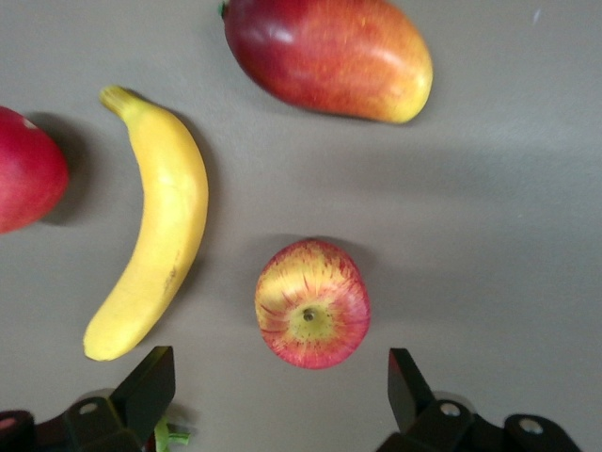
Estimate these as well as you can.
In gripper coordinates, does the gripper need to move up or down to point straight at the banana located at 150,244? Up.
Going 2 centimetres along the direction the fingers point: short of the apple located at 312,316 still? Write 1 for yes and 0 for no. 1
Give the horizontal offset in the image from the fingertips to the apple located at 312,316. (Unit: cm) 1.5 centimetres right.
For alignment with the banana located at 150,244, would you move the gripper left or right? Left.
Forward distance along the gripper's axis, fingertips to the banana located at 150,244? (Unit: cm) 6.6 centimetres.
